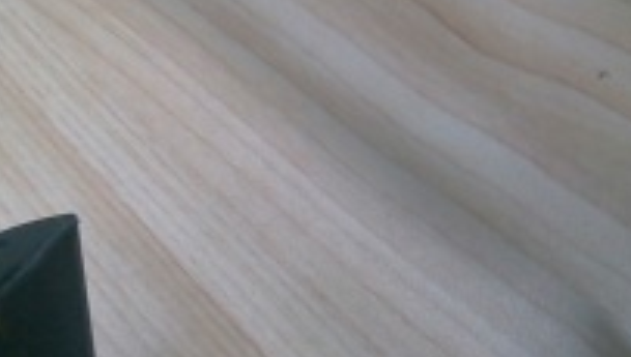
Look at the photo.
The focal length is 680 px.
<question>Camera distance of the point at [225, 94] (m)?</question>
<answer>0.145</answer>
<question>Range to the point at [256, 253] (m)?</question>
<answer>0.129</answer>
<question>I need the actual distance from the point at [570, 327] to the point at [250, 256], not the on-screen one. (in m)</question>
<answer>0.060</answer>
